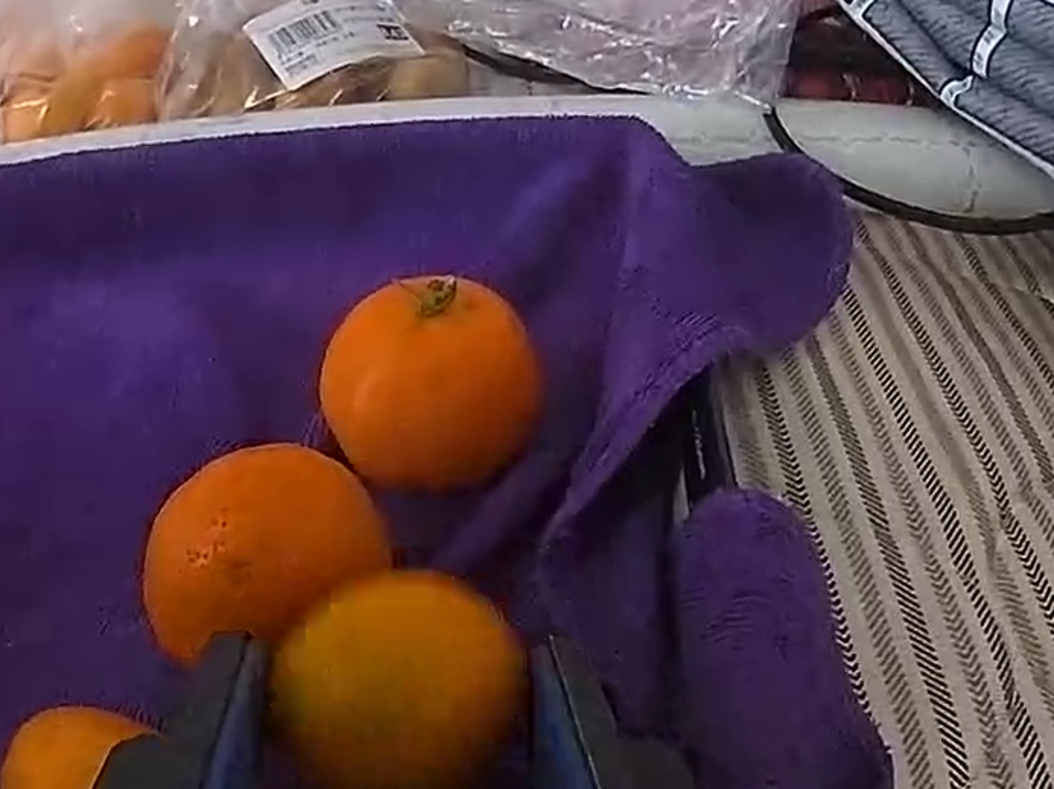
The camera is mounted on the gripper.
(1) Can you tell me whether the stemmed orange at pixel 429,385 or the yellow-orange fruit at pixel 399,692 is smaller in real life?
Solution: the yellow-orange fruit
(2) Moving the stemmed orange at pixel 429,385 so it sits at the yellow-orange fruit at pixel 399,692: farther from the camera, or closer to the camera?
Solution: closer
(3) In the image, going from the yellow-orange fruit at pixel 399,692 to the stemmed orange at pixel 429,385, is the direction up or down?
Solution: up
